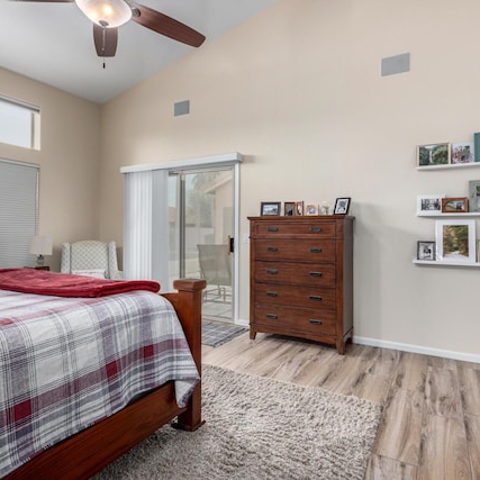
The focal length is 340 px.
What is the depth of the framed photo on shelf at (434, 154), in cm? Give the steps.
Opposite edges: (416, 154), (449, 154)
Real span ≈ 28.3 cm
Span in the image = 449 − 416 = 33 px
Distance from the camera = focal length × real span ÷ span in the image = 340 × 28.3 ÷ 33 = 291.6 cm
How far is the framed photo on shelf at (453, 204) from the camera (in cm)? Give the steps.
Opposite edges: (441, 205), (469, 205)
Real span ≈ 23.6 cm
Span in the image = 469 − 441 = 28 px
Distance from the camera = focal length × real span ÷ span in the image = 340 × 23.6 ÷ 28 = 286.6 cm
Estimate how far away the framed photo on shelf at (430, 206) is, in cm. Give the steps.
Opposite edges: (416, 205), (441, 205)
Real span ≈ 22.4 cm
Span in the image = 441 − 416 = 25 px
Distance from the camera = focal length × real span ÷ span in the image = 340 × 22.4 ÷ 25 = 304.6 cm
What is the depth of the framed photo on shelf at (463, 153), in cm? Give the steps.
Opposite edges: (450, 153), (473, 153)
Real span ≈ 19.3 cm
Span in the image = 473 − 450 = 23 px
Distance from the camera = focal length × real span ÷ span in the image = 340 × 19.3 ÷ 23 = 285.3 cm
